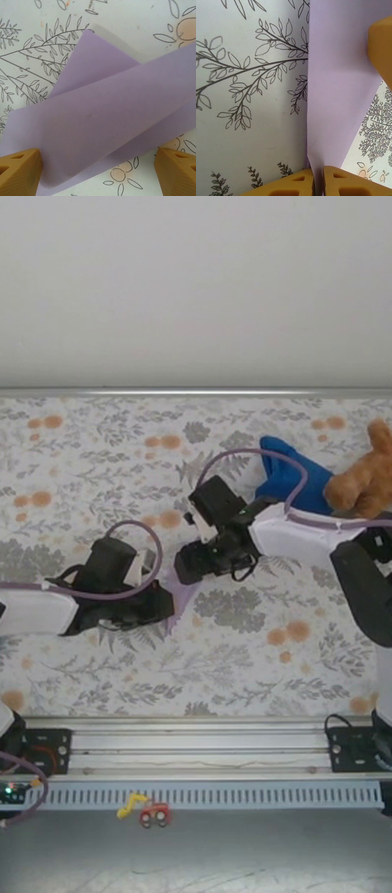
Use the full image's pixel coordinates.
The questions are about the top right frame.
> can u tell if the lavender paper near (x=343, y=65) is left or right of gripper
right
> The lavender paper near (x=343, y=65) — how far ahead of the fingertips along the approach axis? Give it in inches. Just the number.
0.6
